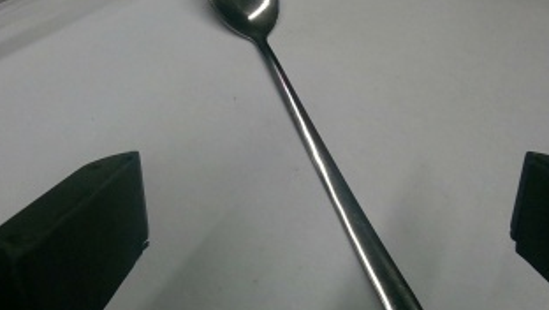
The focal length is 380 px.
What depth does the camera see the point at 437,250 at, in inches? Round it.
approx. 5 in

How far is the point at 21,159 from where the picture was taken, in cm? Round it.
approx. 13 cm

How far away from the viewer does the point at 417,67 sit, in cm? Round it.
approx. 18 cm

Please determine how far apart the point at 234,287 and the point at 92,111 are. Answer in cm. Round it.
approx. 8 cm

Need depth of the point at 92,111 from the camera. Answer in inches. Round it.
approx. 6 in

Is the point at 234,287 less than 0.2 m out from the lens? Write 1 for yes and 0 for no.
1

